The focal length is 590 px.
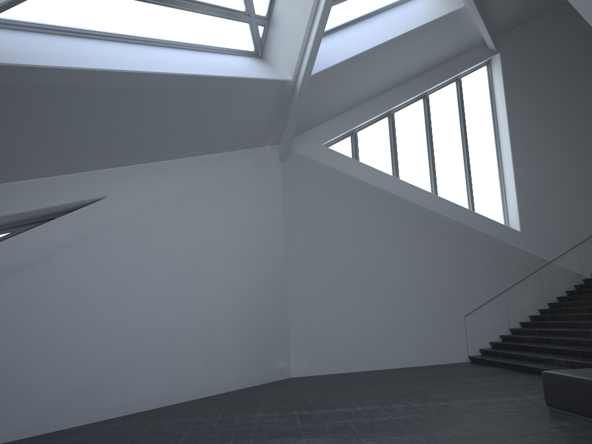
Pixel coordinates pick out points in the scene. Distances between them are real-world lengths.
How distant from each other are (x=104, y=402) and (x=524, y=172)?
14168 millimetres

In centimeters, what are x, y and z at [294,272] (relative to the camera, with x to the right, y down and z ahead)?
(-4, 130, 1513)

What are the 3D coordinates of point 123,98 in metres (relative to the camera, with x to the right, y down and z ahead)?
(-2.79, -2.00, 9.50)

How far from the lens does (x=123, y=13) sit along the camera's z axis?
986 centimetres

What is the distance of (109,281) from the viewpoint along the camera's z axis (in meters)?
9.80

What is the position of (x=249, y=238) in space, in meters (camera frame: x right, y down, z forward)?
(-1.08, 0.39, 13.72)

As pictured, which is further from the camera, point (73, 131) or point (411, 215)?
point (411, 215)

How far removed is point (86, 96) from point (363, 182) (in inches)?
353

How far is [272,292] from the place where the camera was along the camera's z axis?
14.3m

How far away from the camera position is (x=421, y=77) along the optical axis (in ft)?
57.5

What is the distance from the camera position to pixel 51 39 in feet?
28.6

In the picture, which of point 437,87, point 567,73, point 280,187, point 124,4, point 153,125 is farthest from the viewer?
point 567,73

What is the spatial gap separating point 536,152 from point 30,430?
635 inches

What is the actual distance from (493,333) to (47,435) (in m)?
12.5

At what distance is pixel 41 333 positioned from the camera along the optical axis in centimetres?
857

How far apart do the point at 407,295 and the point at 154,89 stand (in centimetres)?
925

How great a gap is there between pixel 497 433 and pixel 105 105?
7.29m

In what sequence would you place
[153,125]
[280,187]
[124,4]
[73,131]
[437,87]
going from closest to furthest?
[73,131] → [124,4] → [153,125] → [280,187] → [437,87]

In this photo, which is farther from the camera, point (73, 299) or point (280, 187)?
point (280, 187)

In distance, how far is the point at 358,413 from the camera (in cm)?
859

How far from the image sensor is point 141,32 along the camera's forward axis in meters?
10.5

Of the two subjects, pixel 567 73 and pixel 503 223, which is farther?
pixel 567 73

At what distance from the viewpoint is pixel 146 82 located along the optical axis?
971cm
